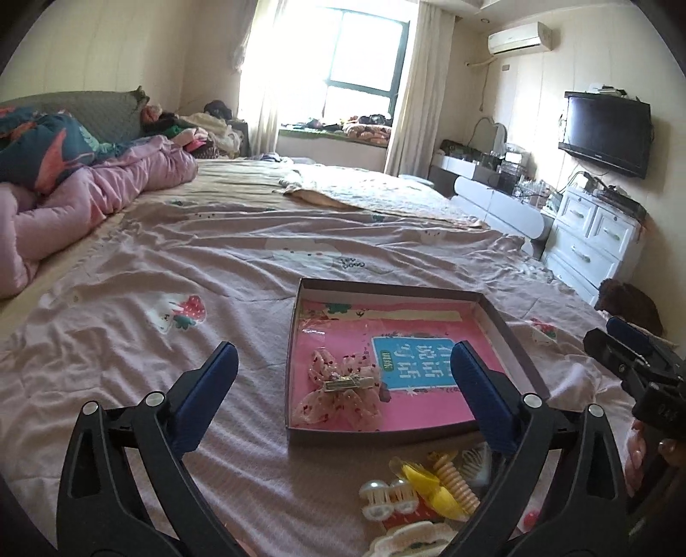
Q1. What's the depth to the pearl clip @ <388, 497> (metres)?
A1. 0.142

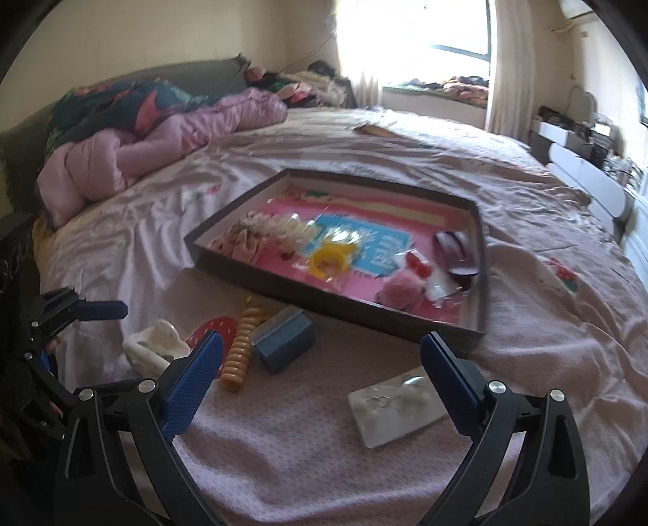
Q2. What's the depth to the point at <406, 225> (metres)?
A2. 0.305

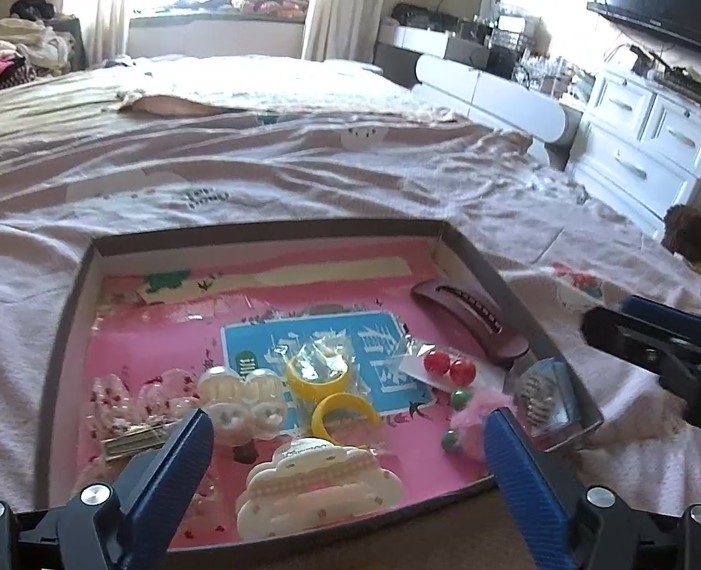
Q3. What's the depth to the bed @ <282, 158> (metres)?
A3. 0.491

